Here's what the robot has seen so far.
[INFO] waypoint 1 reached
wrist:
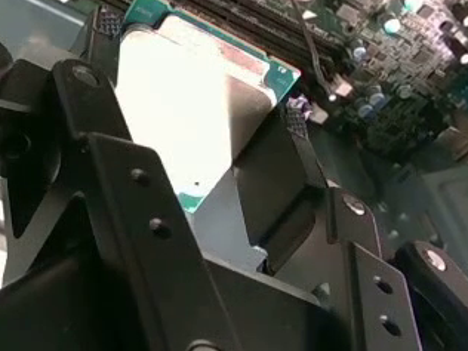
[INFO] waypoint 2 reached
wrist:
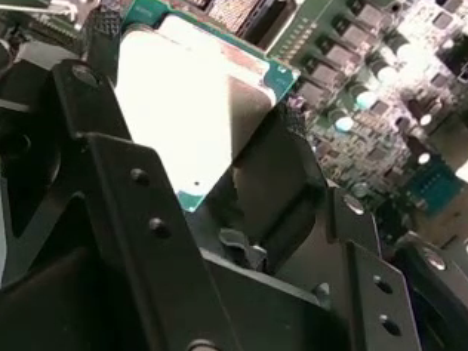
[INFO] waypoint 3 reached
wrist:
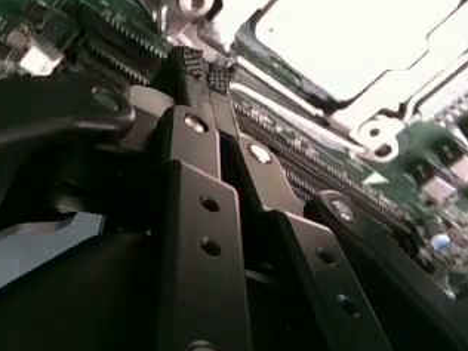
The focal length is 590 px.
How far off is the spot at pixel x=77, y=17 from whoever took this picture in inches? approx. 5.8 inches
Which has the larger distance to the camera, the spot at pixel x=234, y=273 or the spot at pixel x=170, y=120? the spot at pixel x=170, y=120
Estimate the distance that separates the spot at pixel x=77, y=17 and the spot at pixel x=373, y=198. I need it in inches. approx. 4.6 inches
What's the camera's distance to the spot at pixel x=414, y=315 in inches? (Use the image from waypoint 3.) approx. 4.3 inches
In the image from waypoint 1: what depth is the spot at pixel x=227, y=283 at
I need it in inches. approx. 3.7 inches
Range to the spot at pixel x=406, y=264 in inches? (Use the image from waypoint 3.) approx. 4.7 inches
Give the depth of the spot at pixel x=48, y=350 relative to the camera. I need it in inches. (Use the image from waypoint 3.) approx. 2.6 inches
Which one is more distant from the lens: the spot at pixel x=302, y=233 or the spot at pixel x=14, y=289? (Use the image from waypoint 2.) the spot at pixel x=302, y=233
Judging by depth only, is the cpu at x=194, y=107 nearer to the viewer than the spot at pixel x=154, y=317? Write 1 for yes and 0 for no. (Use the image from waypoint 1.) 0
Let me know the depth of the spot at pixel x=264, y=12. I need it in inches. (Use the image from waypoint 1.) approx. 11.5 inches
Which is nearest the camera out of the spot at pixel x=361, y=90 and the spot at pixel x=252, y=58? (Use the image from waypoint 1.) the spot at pixel x=252, y=58
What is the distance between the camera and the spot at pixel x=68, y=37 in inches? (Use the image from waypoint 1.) approx. 10.5 inches
